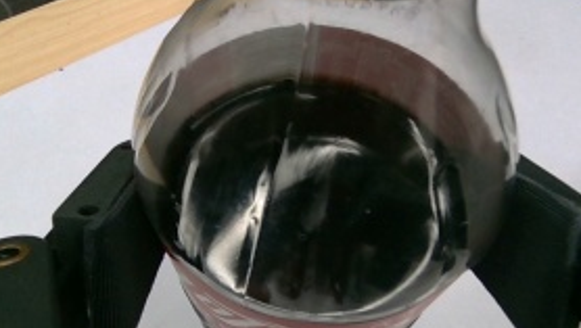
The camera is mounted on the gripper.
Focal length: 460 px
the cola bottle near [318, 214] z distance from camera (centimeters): 7
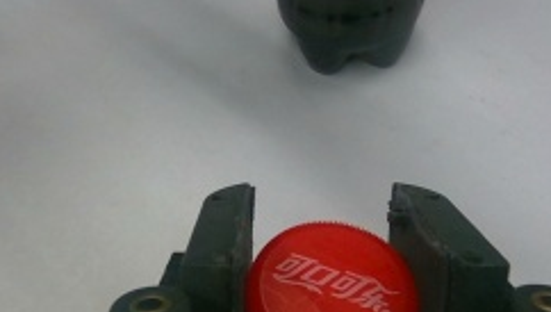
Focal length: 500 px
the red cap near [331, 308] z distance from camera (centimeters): 8
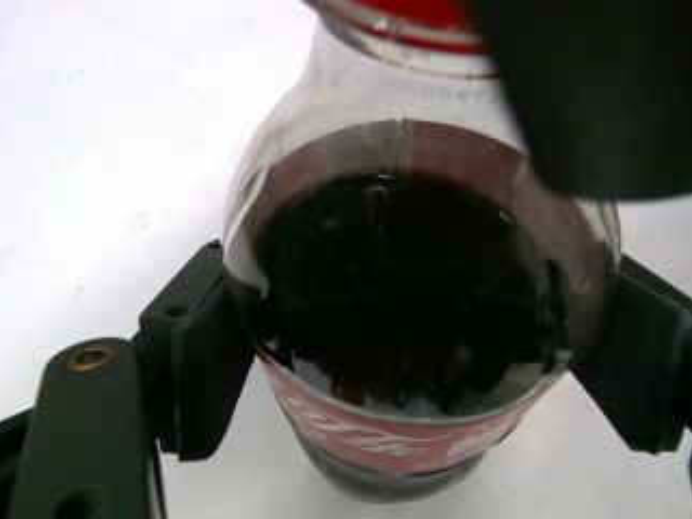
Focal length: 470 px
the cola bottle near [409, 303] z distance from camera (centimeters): 7
